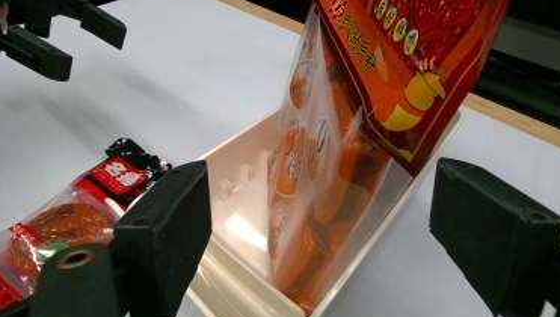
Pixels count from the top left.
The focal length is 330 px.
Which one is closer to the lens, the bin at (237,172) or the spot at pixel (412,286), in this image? the spot at pixel (412,286)
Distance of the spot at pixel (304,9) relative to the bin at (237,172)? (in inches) 64in
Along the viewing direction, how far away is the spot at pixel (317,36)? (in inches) 8in
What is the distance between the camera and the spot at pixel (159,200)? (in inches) 3in
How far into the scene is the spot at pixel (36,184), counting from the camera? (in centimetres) 30cm
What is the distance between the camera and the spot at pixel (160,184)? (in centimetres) 8cm
